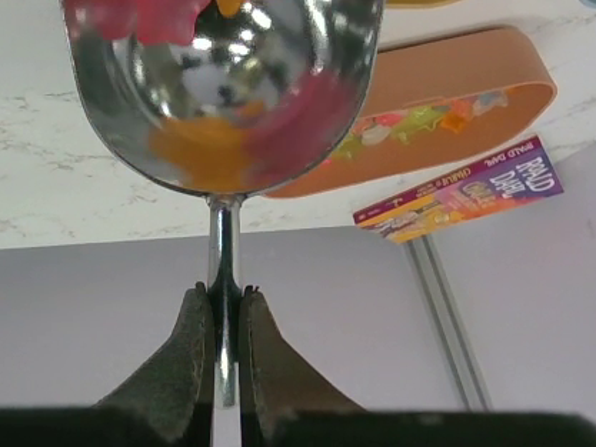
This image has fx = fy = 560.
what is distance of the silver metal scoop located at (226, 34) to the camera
It's 10.8 centimeters away.
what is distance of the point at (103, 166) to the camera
It's 36.6 centimeters away.
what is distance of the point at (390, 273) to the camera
It's 75.3 centimeters away.
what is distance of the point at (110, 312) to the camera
It's 54.0 centimeters away.
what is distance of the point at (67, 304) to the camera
It's 52.1 centimeters away.
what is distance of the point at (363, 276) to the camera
It's 72.6 centimeters away.
